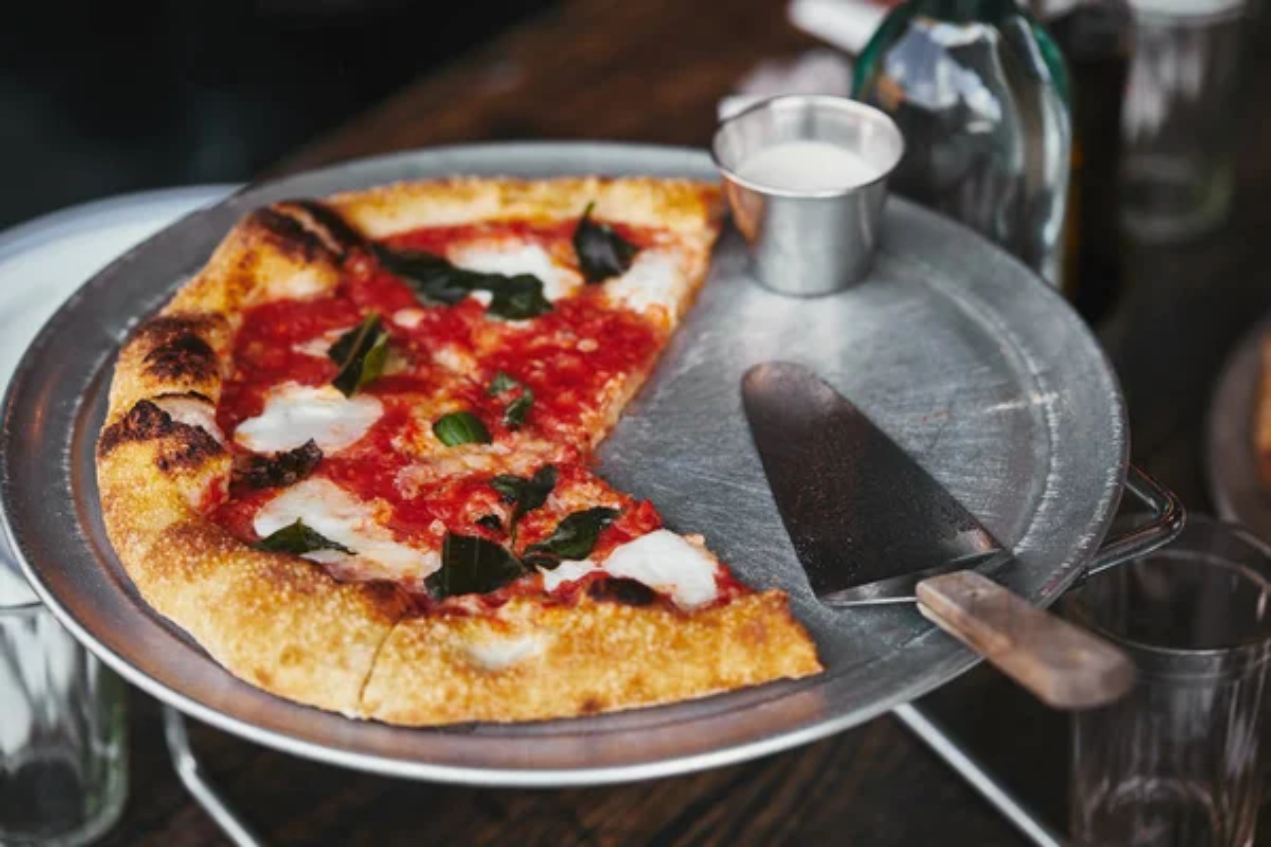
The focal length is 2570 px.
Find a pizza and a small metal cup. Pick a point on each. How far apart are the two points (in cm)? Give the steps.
Pizza: pixel (428, 458), depth ≈ 86.5 cm
Small metal cup: pixel (808, 217), depth ≈ 92.4 cm
Difference across the image ≈ 15.7 cm
Depth difference = 92.4 - 86.5 = 5.9 cm
Distance = sqrt(difference across the image^2 + depth difference^2) = sqrt(15.7^2 + 5.9^2) = 16.8 cm
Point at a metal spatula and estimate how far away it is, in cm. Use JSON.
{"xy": [907, 541], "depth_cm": 80.6}
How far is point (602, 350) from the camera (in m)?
0.919
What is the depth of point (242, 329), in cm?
92.7
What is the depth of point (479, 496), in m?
0.845
